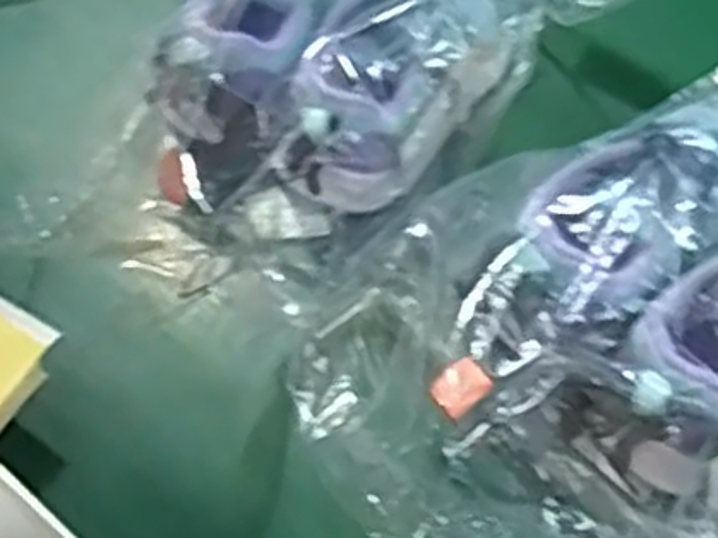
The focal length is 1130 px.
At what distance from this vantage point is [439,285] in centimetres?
49.9

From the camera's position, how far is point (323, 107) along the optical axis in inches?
19.60

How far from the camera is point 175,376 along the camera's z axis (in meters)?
0.503

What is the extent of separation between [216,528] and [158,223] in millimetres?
147

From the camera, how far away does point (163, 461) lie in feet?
1.591

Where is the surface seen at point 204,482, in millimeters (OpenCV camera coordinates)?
(-67, 92, 482)

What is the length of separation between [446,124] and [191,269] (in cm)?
14.8

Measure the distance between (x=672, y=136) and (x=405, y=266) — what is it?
126 mm

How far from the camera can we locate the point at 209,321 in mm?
516

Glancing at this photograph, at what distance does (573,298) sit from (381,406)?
9.3 centimetres

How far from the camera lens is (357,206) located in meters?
0.543

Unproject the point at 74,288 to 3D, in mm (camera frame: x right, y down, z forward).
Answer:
(-132, 9, 513)

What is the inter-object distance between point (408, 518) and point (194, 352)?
149 mm

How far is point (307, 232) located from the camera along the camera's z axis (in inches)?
21.30

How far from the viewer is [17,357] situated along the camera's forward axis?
0.444 m

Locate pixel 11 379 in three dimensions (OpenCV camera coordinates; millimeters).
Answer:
(-139, 44, 441)

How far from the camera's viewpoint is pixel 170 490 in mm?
479
